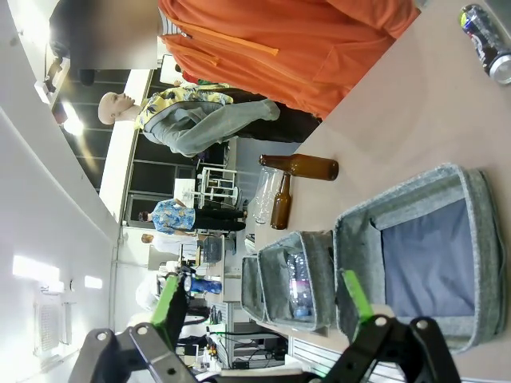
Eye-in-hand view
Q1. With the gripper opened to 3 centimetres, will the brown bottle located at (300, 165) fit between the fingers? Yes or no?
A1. No

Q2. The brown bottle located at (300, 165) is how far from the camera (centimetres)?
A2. Estimated at 65.3 centimetres.

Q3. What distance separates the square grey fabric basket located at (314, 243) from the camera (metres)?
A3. Around 0.592 metres.

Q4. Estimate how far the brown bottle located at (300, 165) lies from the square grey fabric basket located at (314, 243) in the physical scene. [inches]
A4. Around 7.2 inches, point to point.

